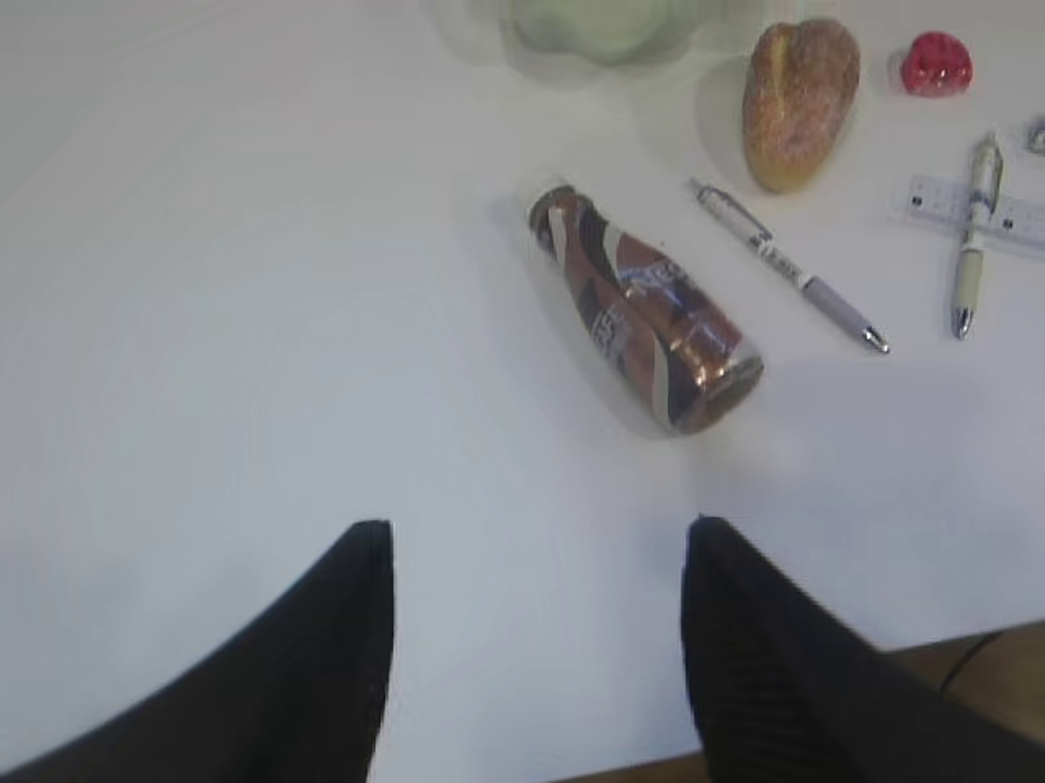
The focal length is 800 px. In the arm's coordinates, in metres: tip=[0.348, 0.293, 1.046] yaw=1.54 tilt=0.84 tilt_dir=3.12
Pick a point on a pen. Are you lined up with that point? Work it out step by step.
Pen: at (727, 211)
Spot straight below the gripper: (533, 711)
Gap right in the image ≈ 0.113 m
Gap up in the image ≈ 0.267 m
Image right, in the arm's axes = (cos(yaw), sin(yaw)) = (cos(1.54), sin(1.54)) = (0.031, 1.000)
Image up, in the arm's axes = (-sin(yaw), cos(yaw)) = (-1.000, 0.031)
Move = gap right × image right + gap up × image up = 0.113 × (0.031, 1.000) + 0.267 × (-1.000, 0.031) = (-0.263, 0.121) m
New position = tip + move = (0.348, 0.293) + (-0.263, 0.121) = (0.085, 0.414) m
Length of the move = √((-0.263)² + 0.121²) = 0.289 m
Lined up (within 0.02 m)? 0.289 ≥ 0.02, so no
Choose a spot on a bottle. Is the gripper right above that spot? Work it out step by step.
Bottle: at (676, 349)
Spot straight below the gripper: (533, 711)
Gap right in the image ≈ 0.067 m
Gap up in the image ≈ 0.152 m
Image right, in the arm's axes = (cos(yaw), sin(yaw)) = (cos(1.54), sin(1.54)) = (0.031, 1.000)
Image up, in the arm's axes = (-sin(yaw), cos(yaw)) = (-1.000, 0.031)
Move = gap right × image right + gap up × image up = 0.067 × (0.031, 1.000) + 0.152 × (-1.000, 0.031) = (-0.150, 0.072) m
New position = tip + move = (0.348, 0.293) + (-0.150, 0.072) = (0.198, 0.365) m
Length of the move = √((-0.150)² + 0.072²) = 0.166 m
Lined up (within 0.02 m)? 0.166 ≥ 0.02, so no
